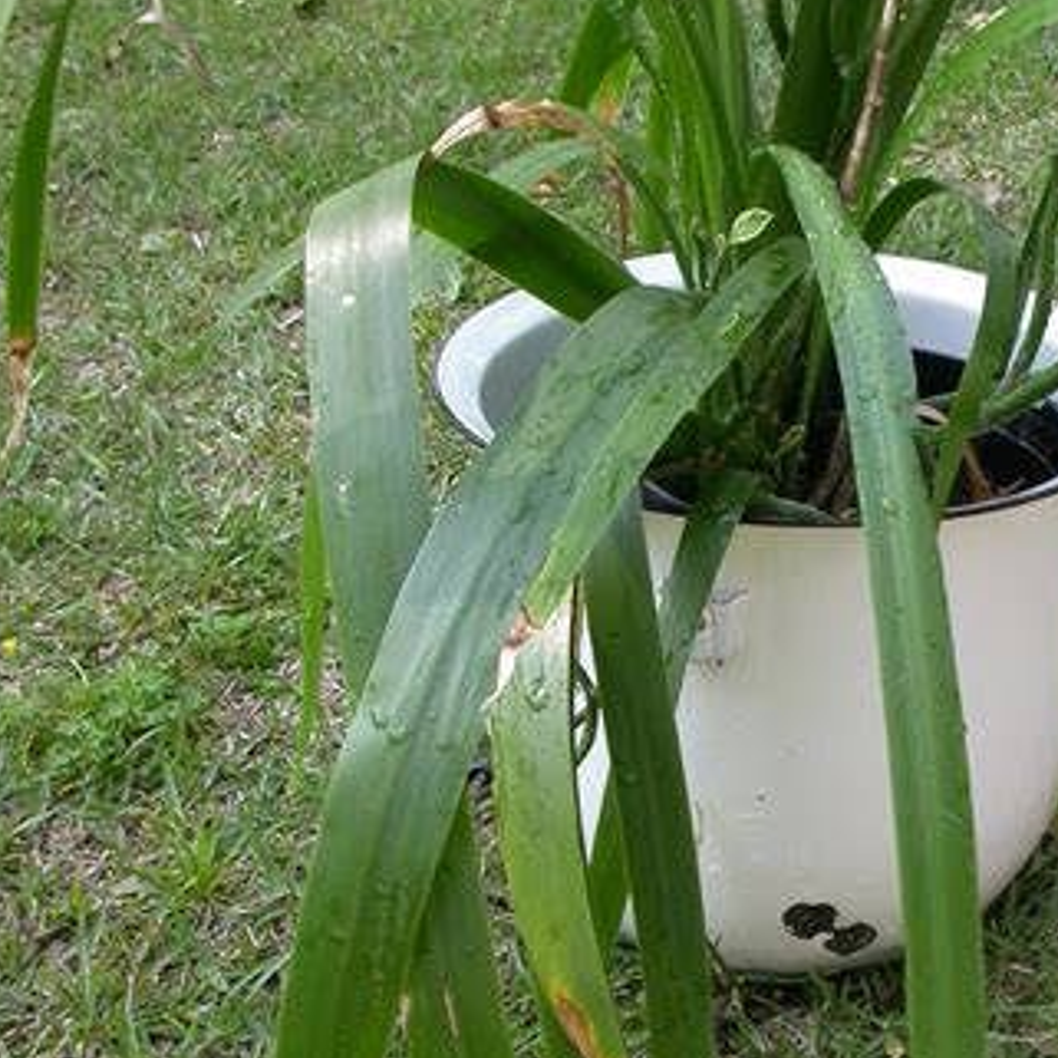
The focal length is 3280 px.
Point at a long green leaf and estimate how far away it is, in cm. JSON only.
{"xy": [453, 914], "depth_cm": 93.8}
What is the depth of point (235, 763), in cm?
145.2
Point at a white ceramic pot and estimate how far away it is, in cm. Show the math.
Position in the image: (822, 650)
Edges: (842, 967), (888, 262)
Size in the image = √((888 - 842)² + (967 - 262)²) = 706 px
True size ≈ 25.9 cm
Depth = focal length · true size / size in the image = 3280 · 25.9 / 706 = 120.3 cm
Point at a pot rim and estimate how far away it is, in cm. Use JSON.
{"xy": [904, 281], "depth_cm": 130.0}
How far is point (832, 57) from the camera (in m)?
1.146
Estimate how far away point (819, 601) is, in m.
1.153
